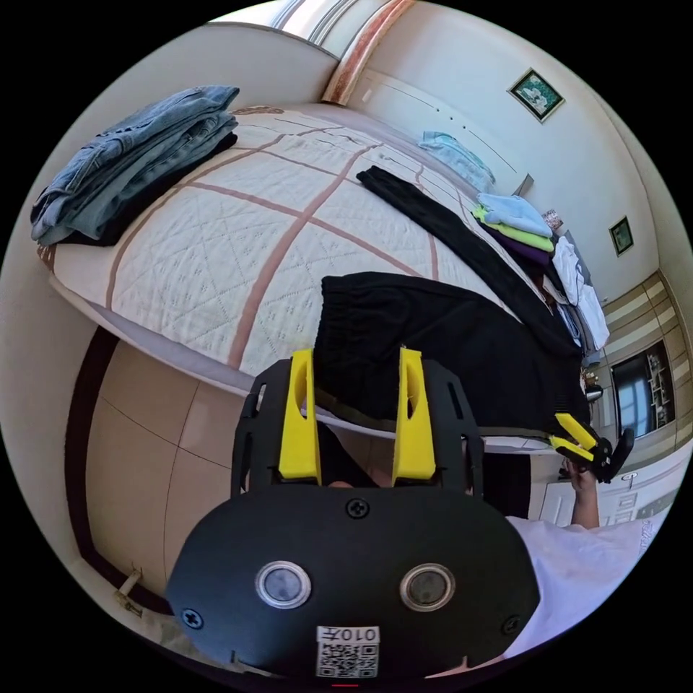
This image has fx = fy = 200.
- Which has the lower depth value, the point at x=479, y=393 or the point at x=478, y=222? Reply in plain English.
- In the depth comparison of the point at x=479, y=393 and the point at x=478, y=222, the closer one is the point at x=479, y=393.
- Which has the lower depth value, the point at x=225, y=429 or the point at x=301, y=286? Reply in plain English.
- In the depth comparison of the point at x=225, y=429 and the point at x=301, y=286, the closer one is the point at x=301, y=286.
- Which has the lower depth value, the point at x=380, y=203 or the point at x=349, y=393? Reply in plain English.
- In the depth comparison of the point at x=380, y=203 and the point at x=349, y=393, the closer one is the point at x=349, y=393.
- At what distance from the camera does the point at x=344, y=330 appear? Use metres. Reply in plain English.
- The distance between the lens and the point at x=344, y=330 is 0.21 m.
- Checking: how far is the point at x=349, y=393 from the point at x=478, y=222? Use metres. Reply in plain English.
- The 3D distance between the point at x=349, y=393 and the point at x=478, y=222 comes to 0.92 m.
